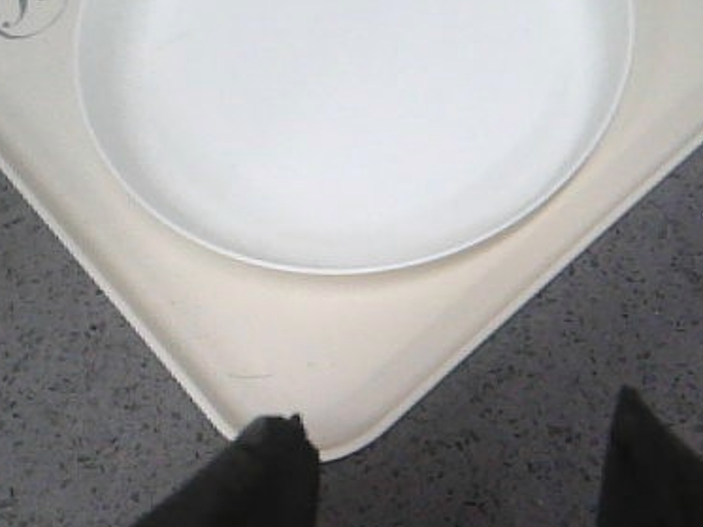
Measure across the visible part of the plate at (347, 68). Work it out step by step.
True size ≈ 18.0 cm
Edge pixels: (76, 67), (628, 67)
Size in pixels = 628 - 76 = 552 px
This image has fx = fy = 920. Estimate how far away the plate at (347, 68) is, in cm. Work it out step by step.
Distance = focal length · true size / size in pixels = 920 · 18.0 / 552 = 30.0 cm
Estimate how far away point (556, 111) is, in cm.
30.8
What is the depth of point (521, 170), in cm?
30.1
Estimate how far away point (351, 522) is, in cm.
26.4
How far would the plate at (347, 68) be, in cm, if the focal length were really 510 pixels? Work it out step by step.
Distance = focal length · true size / size in pixels = 510 · 18.0 / 552 = 16.6 cm
